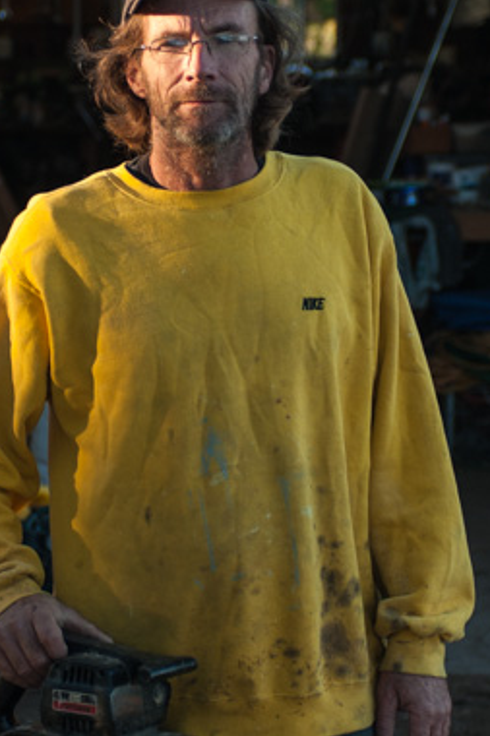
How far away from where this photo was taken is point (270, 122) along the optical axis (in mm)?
2696

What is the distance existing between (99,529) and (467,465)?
6469 millimetres

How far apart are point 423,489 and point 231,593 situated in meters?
0.37

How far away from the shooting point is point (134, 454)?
7.97ft

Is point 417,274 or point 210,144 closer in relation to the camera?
point 210,144

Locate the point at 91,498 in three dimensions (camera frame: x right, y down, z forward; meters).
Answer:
(-0.23, 0.20, 2.46)

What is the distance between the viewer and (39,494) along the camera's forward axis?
2.62 metres

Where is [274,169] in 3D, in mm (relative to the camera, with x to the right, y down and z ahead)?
(45, -309, 2556)

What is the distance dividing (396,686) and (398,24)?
10717 millimetres

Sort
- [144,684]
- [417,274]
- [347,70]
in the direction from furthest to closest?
1. [347,70]
2. [417,274]
3. [144,684]

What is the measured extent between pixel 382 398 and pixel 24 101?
9.63 metres

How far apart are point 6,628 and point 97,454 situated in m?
0.29

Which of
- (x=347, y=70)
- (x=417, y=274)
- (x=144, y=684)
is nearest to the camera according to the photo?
(x=144, y=684)

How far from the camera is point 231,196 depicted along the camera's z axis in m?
2.49

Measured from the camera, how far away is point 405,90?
35.5ft

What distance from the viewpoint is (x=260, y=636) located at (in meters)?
2.43

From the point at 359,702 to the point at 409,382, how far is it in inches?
19.7

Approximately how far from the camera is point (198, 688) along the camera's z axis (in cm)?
244

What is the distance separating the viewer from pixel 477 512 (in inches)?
307

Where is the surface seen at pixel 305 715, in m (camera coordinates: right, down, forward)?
(0.09, 0.51, 2.46)

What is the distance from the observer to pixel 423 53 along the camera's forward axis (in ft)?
40.7

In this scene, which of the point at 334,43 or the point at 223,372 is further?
the point at 334,43

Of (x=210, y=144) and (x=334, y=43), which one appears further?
(x=334, y=43)
